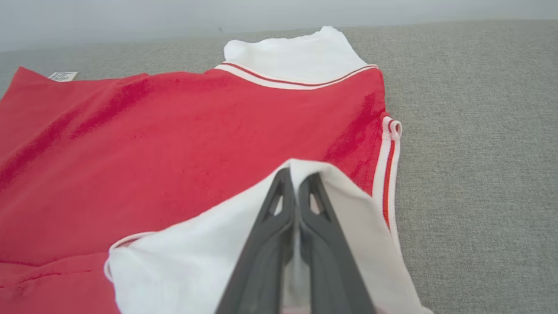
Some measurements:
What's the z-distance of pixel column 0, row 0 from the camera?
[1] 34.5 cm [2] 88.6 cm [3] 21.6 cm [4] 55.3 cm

4

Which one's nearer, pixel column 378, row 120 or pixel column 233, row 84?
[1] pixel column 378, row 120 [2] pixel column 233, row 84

1

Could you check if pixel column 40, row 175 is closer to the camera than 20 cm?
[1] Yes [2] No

2

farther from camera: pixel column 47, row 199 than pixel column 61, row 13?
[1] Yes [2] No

2

